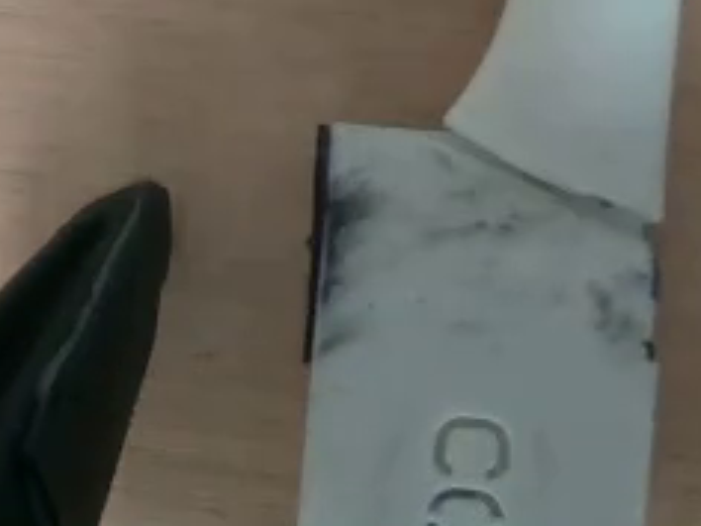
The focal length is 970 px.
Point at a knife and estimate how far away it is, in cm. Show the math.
Position in the image: (482, 485)
Edges: (317, 211), (657, 246)
Size in pixels = sqrt((657 - 317)**2 + (246 - 211)**2) = 342 px
True size ~ 4.5 cm
Depth = focal length * true size / size in pixels = 970 * 4.5 / 342 = 12.8 cm
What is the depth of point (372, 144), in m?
0.128
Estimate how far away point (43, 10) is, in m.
0.151
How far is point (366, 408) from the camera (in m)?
0.126
